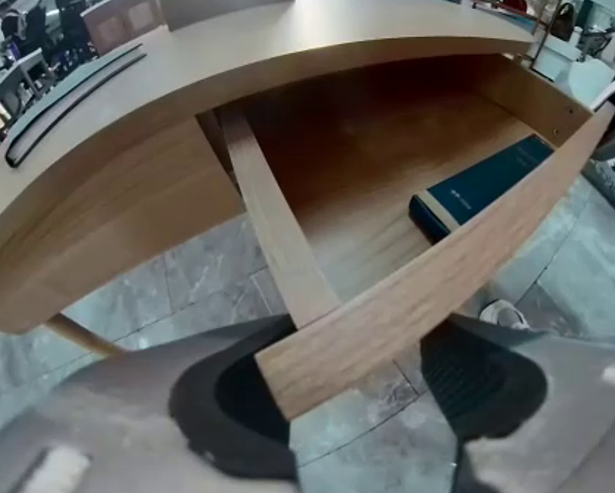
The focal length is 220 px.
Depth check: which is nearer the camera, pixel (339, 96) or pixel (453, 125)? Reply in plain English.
It's pixel (453, 125).
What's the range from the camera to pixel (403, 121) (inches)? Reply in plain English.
About 7.2in from the camera.
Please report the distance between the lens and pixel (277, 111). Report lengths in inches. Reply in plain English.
The camera is 7.8in from pixel (277, 111).
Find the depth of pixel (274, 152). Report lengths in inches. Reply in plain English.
Pixel (274, 152) sits about 6.9in away.
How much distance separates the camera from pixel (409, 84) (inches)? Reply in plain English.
Somewhere near 8.3in.
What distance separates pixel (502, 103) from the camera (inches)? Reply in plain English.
It's roughly 7.0in from the lens.
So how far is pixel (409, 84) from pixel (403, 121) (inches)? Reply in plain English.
Best guess: 3.5in.
